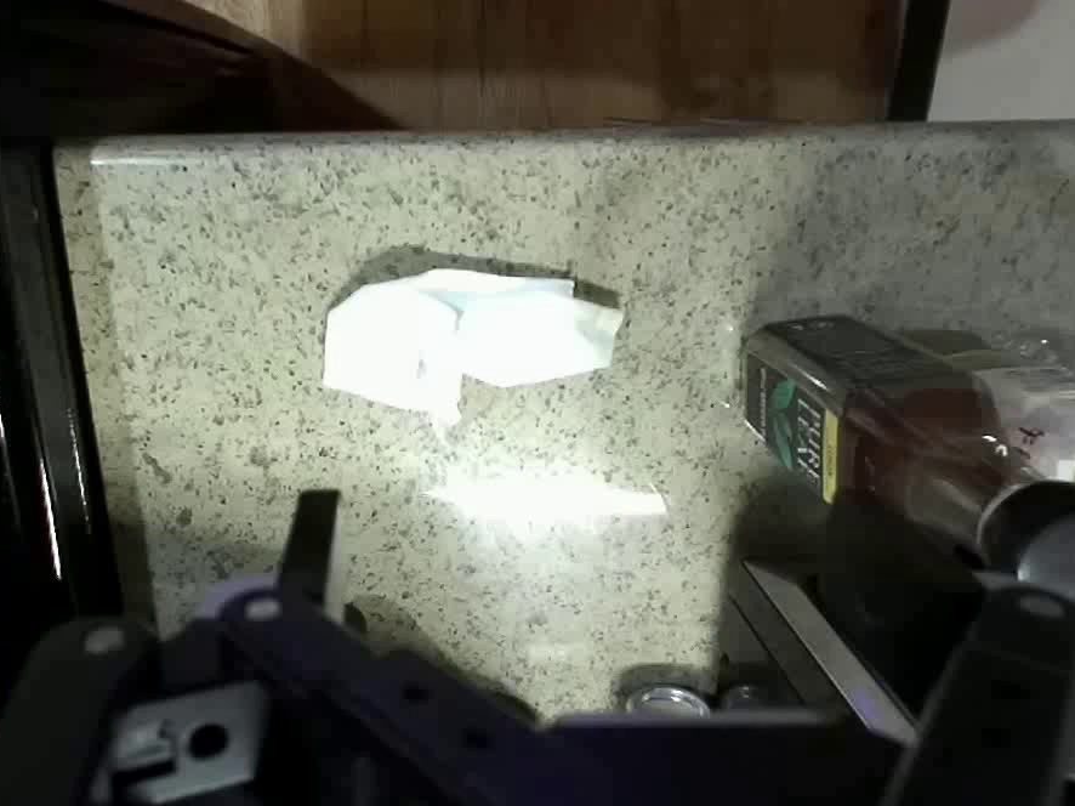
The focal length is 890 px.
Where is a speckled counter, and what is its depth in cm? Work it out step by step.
Location: (225, 426)
Edge pixels: (625, 131), (633, 663)
Apparent size = sqrt((633 - 625)^2 + (663 - 131)^2) = 532 px
Physical size ≈ 30.8 cm
Distance from the camera = focal length * physical size / apparent size = 890 * 30.8 / 532 = 51.5 cm
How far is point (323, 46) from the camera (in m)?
1.213
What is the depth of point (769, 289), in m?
0.469
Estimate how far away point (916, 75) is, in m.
1.188
